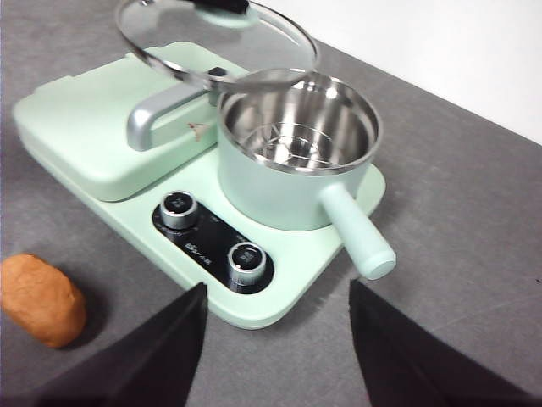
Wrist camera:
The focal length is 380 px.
Input: How far ahead along the tool axis is the mint-green cylindrical steamer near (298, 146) from the TCP?
Output: ~30.4 cm.
Input: How far ahead along the tool axis is the potato from the TCP?
Output: ~15.5 cm.
Input: which way to nudge the arm for the potato, left or right
Output: Left.
Input: Which way is the mint-green cylindrical steamer from the fingertips, left or right, and how far?
Output: Right by 2.2 cm.
